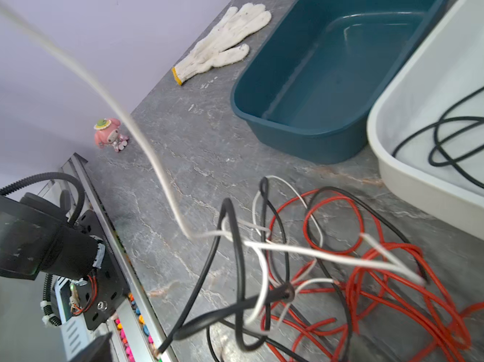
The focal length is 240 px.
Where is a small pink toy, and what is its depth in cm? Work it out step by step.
Pixel: (108, 137)
Endpoints: (96, 131), (128, 137)
Size in the image = √((128 − 96)² + (137 − 131)²) = 33 px
Actual size ≈ 6.0 cm
Distance = focal length × actual size ÷ size in the image = 240 × 6.0 ÷ 33 = 43.6 cm
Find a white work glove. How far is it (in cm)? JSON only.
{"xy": [242, 21], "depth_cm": 47.6}
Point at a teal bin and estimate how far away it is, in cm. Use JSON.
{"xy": [312, 82], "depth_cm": 32.7}
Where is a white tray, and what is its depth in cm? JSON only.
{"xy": [463, 56], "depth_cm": 23.6}
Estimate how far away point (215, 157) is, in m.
0.358
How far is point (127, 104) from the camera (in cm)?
57.5
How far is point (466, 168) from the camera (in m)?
0.206
